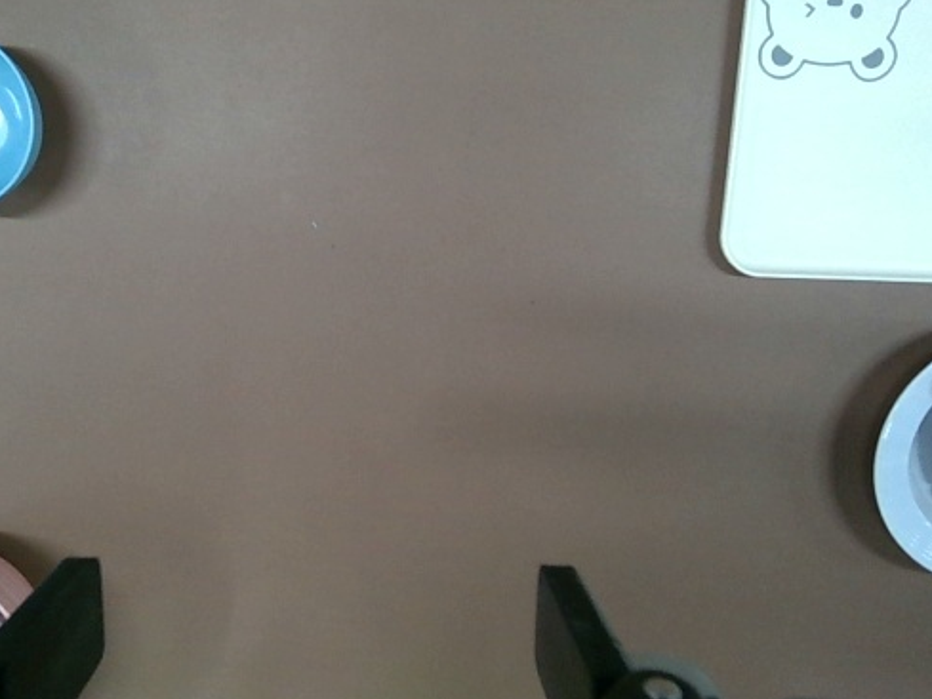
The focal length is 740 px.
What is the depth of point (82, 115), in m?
0.590
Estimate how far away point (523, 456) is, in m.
0.627
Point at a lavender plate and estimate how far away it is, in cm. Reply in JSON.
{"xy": [913, 471], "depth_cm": 59.5}
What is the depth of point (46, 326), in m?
0.620
